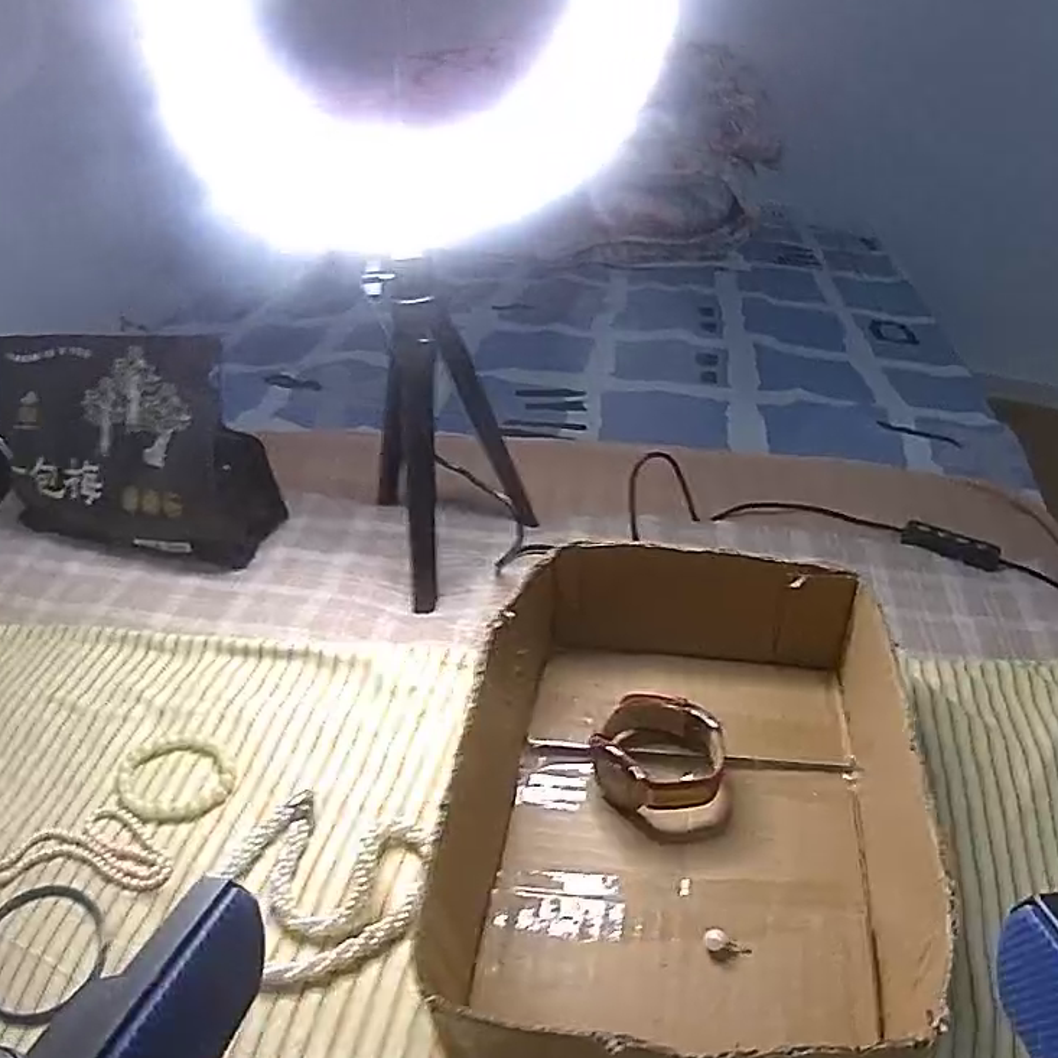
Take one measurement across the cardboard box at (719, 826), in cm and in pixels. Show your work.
True span ~ 18.5 cm
Edge pixels: (448, 801), (939, 847)
Span in the image = sqrt((939 - 448)**2 + (847 - 801)**2) = 493 px
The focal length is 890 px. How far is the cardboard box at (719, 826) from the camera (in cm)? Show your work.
Distance = focal length * true span / span in the image = 890 * 18.5 / 493 = 33.4 cm
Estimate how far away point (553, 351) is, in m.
0.896
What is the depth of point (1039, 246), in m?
1.532
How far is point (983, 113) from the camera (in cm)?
139.0
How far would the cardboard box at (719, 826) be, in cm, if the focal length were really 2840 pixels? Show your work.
Distance = focal length * true span / span in the image = 2840 * 18.5 / 493 = 106.6 cm
